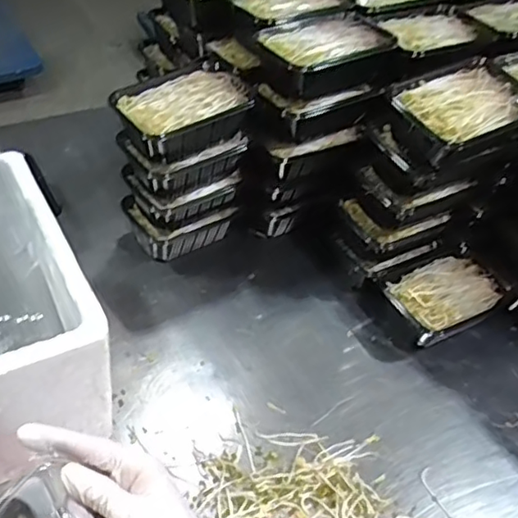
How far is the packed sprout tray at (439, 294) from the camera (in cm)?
90.8
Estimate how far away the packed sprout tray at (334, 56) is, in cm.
83.6
